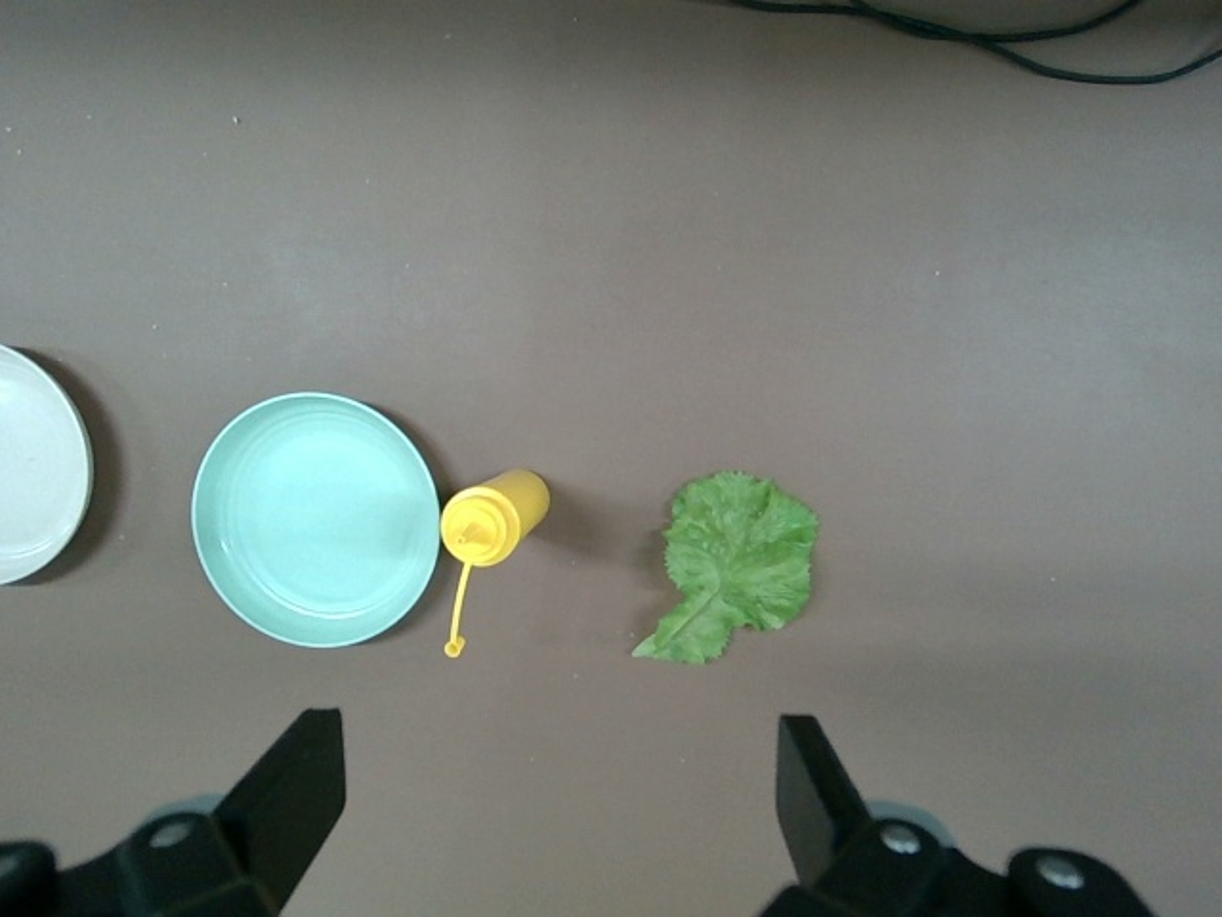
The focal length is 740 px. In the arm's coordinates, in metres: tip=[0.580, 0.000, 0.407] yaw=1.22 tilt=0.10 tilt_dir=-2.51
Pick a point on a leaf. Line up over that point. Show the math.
Leaf: at (739, 535)
Going straight down, the gripper lands at: (640, 507)
Error right in the image ≈ 0.075 m
Error up in the image ≈ -0.021 m
Image right, in the arm's axes = (cos(yaw), sin(yaw)) = (cos(1.22), sin(1.22)) = (0.344, 0.939)
Image up, in the arm's axes = (-sin(yaw), cos(yaw)) = (-0.939, 0.344)
Move = error right · image right + error up · image up = 0.075 · (0.344, 0.939) + (-0.021) · (-0.939, 0.344) = (0.046, 0.063) m
Target = tip + move = (0.580, 0.000) + (0.046, 0.063) = (0.626, 0.063) m
Length of the move = √(0.046² + 0.063²) = 0.078 m
Lined up already (within 0.02 m)? 0.078 ≥ 0.02, so no
